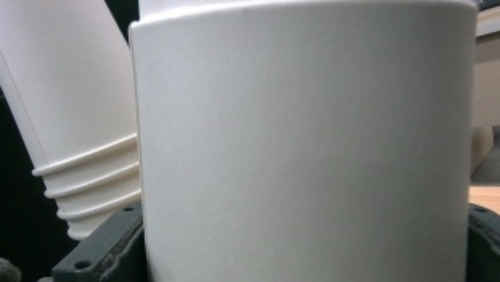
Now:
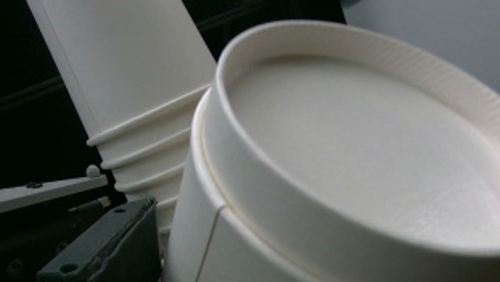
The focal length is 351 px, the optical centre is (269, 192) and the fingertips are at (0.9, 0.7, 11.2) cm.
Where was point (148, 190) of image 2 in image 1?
[93, 218]
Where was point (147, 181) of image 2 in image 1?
[95, 209]
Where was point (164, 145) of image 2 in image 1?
[112, 178]
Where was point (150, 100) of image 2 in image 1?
[97, 139]
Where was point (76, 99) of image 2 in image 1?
[25, 132]
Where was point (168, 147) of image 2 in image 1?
[115, 180]
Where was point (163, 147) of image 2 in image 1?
[110, 180]
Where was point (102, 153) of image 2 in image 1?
[47, 183]
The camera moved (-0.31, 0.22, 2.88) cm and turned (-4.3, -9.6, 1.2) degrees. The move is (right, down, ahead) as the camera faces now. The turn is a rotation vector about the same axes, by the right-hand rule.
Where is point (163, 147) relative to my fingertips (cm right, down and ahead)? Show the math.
Same point in image 1: (110, 180)
Lens distortion: small, but there's too little parallax to triangulate reliably
Estimated depth: about 16.8 cm
Right of the camera = (x - centre x) * depth / focal length = (163 - 269) * 16.8 / 351 = -5.1 cm
Down from the camera = (y - centre y) * depth / focal length = (147 - 192) * 16.8 / 351 = -2.2 cm
Offset = (right, down, depth) - fingertips = (-5.1, -2.2, 16.8) - (0.9, 0.7, 11.2) = (-6.0, -2.9, 5.6) cm
Between the fingers? no
